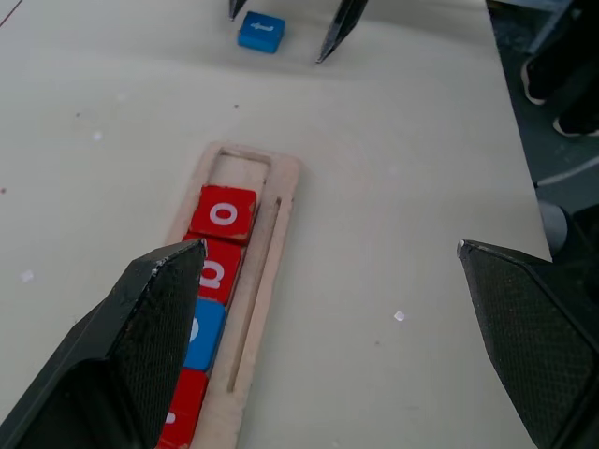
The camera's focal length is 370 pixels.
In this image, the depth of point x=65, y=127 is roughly 0.229 m.
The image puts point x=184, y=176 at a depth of 0.217 m.
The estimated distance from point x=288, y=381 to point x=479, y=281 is 0.109 m.
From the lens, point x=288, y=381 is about 0.170 m away.
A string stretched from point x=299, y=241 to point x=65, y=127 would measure 0.164 m.
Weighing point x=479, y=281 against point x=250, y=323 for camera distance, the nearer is point x=479, y=281.
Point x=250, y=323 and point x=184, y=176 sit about 0.096 m from each other.
